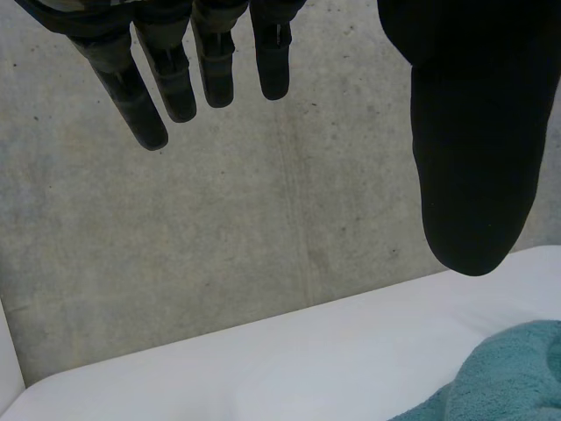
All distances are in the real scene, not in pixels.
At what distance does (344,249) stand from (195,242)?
321 mm

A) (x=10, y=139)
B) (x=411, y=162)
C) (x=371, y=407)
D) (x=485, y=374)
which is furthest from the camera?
(x=411, y=162)

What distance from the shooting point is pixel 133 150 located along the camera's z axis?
0.645 m

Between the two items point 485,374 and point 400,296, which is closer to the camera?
point 485,374

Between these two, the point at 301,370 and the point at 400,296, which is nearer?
the point at 301,370

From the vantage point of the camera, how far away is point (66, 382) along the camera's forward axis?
0.602m

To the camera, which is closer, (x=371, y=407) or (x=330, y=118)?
(x=371, y=407)

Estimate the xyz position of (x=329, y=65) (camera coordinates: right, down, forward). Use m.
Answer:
(0.100, -0.310, 0.717)

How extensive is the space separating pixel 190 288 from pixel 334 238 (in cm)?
31.9

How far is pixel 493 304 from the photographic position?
612mm

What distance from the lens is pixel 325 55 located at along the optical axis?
71.4 cm

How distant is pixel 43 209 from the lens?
0.620 meters

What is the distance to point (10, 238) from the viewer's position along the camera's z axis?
61.2cm

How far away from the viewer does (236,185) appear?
27.32 inches

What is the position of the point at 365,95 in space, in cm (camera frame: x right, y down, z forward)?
(18.1, -25.5, 74.0)

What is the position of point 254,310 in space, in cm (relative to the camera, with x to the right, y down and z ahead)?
(-5.6, 20.5, 72.2)

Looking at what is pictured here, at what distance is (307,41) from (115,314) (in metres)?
0.665

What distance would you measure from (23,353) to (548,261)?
1.091 metres

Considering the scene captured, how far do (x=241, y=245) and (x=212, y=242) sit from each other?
59 millimetres

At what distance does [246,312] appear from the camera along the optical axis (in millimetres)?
719

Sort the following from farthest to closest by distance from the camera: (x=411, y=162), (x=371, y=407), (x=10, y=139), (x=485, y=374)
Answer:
(x=411, y=162), (x=10, y=139), (x=371, y=407), (x=485, y=374)

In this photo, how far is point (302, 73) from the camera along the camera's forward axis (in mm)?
706

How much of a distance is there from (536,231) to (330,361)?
70.1cm
